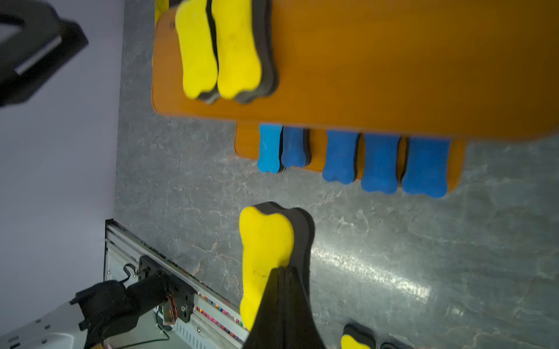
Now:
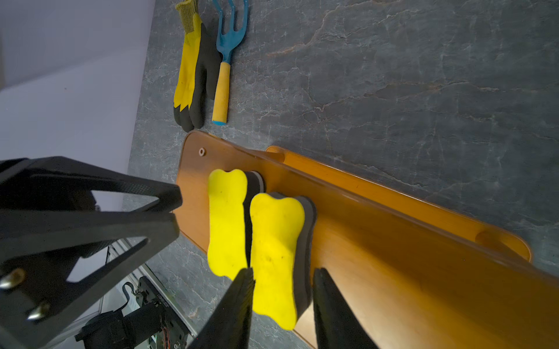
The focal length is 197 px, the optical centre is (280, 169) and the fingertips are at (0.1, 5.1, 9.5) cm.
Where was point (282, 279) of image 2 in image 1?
[245, 45]
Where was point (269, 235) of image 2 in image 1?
[230, 15]
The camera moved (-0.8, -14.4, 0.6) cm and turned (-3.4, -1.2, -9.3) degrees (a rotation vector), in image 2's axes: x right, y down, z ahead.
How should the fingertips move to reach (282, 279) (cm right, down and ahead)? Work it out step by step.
Same point in image 1: (245, 45)
Lens distortion: small
Without the rotation = (245, 45) rotated by (3.4, 1.2, 9.3) degrees = (270, 24)
Parallax in y = 24 − 279 = -255 px
Pixels from centre = 24 − 169 = -145 px
Depth = (focal length × move down − pixels from centre × move ahead) ÷ parallax = (197 × (-14.4) − (-145) × 0.6) ÷ (-255) = (-2836.8 − (-87)) ÷ (-255) = -2749.8 ÷ (-255) = 10.8 cm
Right of the camera ≈ 0.1 cm
Down from the camera ≈ 5.7 cm
From the fingertips = (right, down, depth) − fingertips = (0.1, 5.7, 10.8) − (0.1, 5.1, 9.5) = (0.0, 0.6, 1.3) cm
Is that point where the fingertips would close? maybe
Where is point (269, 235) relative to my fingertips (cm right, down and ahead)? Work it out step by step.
Same point in image 1: (230, 15)
Lens distortion: small
Without the rotation = (230, 15) rotated by (3.4, 1.2, 9.3) degrees = (260, -10)
Parallax in y = -10 − 235 = -245 px
Pixels from centre = -10 − 169 = -179 px
Depth = (focal length × move down − pixels from centre × move ahead) ÷ parallax = (197 × (-14.4) − (-179) × 0.6) ÷ (-245) = (-2836.8 − (-107.4)) ÷ (-245) = -2729.4 ÷ (-245) = 11.1 cm
Right of the camera ≈ -0.6 cm
Down from the camera ≈ 3.4 cm
From the fingertips = (right, down, depth) − fingertips = (-0.6, 3.4, 11.1) − (0.1, 5.1, 9.5) = (-0.7, -1.7, 1.6) cm
Is that point where the fingertips would close? no
